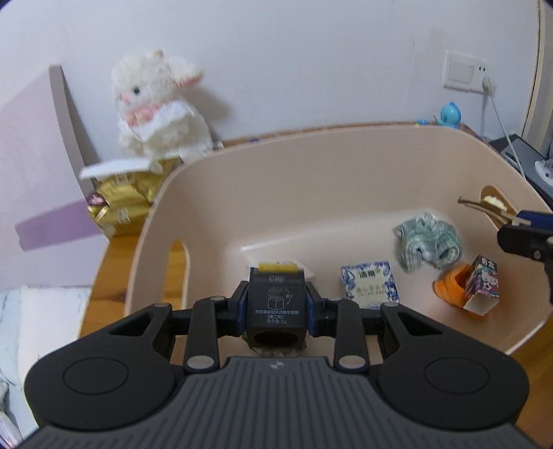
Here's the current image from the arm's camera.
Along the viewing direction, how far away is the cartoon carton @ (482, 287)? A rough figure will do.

Roughly 6 inches.

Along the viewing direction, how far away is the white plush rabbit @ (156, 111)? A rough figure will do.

Roughly 13 inches.

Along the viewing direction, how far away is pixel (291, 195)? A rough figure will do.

Roughly 10 inches.

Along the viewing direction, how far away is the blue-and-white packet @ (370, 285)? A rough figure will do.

Roughly 8 inches.

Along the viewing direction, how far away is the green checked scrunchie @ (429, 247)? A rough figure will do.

Roughly 8 inches.

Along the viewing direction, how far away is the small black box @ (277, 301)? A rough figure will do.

Roughly 5 inches.

